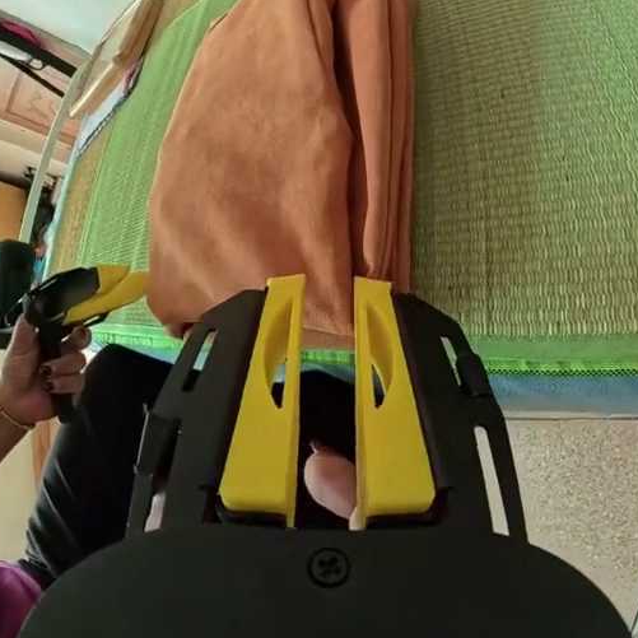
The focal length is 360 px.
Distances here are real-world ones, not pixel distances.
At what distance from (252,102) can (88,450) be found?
0.504m

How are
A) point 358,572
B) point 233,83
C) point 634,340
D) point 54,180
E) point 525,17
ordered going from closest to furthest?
point 358,572 < point 634,340 < point 525,17 < point 233,83 < point 54,180

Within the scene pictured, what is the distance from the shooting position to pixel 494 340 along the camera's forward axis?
21.6 cm

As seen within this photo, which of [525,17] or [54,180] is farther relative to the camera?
[54,180]

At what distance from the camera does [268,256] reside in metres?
0.253

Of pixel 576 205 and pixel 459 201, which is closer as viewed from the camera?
pixel 576 205

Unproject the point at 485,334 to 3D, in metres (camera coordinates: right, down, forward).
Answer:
(0.110, 0.011, 0.220)

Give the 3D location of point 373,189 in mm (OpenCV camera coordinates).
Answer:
(35, -82, 214)

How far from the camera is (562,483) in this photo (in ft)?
2.032

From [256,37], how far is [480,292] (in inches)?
12.63

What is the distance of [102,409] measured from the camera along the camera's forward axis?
486 millimetres

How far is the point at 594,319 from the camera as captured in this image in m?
0.178

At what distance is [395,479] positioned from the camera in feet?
0.217

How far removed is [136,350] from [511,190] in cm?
51.9

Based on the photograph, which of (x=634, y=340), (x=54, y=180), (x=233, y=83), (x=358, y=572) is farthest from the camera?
(x=54, y=180)

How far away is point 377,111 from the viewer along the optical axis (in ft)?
0.709

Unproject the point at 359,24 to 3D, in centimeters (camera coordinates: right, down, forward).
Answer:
(3.1, -23.4, 22.4)

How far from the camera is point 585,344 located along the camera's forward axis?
18.0 centimetres

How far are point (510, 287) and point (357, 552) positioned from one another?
0.212m

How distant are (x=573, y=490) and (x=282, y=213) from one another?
0.809 m

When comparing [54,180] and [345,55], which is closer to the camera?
[345,55]

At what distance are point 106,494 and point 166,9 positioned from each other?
118.4 cm

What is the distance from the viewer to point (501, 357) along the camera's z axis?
21.3 cm
